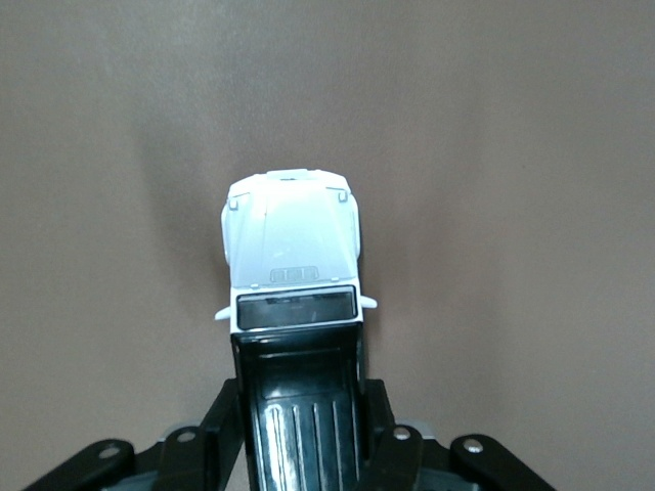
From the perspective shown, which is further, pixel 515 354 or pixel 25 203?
pixel 515 354

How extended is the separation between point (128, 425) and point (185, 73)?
0.156 metres

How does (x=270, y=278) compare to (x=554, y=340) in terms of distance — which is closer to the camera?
(x=270, y=278)

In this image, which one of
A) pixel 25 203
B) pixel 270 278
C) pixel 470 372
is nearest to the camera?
pixel 270 278

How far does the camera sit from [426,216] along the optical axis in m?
0.175

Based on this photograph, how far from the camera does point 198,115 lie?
16.2 cm

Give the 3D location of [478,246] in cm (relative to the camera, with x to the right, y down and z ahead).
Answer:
(6.7, -0.2, 17.9)

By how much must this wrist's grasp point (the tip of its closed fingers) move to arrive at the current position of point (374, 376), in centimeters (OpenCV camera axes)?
(3.0, -0.3, 2.0)

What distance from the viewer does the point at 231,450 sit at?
5.50 inches

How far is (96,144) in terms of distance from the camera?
160 millimetres

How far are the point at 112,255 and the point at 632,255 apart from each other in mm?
236

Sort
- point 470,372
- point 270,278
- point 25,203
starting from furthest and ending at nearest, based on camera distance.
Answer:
1. point 470,372
2. point 25,203
3. point 270,278

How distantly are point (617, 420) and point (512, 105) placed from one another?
0.165 metres

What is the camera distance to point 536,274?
0.600 ft

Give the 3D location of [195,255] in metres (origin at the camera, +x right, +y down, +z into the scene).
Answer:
(-0.058, 0.002, 0.170)

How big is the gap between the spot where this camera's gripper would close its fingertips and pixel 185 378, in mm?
56

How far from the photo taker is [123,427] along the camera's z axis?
0.585 ft

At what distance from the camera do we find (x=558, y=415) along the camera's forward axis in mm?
195

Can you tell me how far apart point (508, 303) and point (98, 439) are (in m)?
0.198

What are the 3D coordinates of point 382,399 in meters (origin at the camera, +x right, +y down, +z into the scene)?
(0.018, 0.053, 0.139)

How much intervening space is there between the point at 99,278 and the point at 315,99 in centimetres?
11.9

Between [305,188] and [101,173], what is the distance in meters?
0.087

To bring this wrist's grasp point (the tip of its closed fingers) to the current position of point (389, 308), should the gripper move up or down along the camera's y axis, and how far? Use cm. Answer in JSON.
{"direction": "up", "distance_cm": 3.6}

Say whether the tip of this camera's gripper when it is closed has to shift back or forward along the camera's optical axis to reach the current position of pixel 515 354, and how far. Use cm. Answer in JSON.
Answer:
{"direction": "forward", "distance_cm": 2.4}

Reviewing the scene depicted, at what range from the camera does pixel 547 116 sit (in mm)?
172

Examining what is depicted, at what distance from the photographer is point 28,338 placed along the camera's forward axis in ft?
0.556

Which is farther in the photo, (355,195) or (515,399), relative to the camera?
(515,399)
